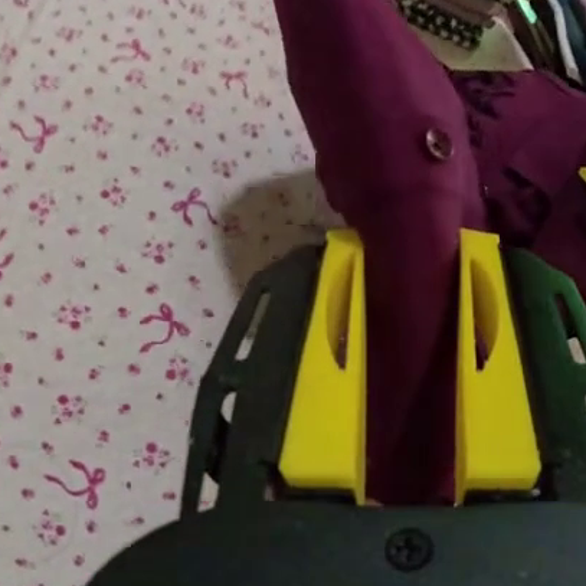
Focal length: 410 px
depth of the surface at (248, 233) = 0.272m.
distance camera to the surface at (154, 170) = 0.255m.
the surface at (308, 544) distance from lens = 0.053m.
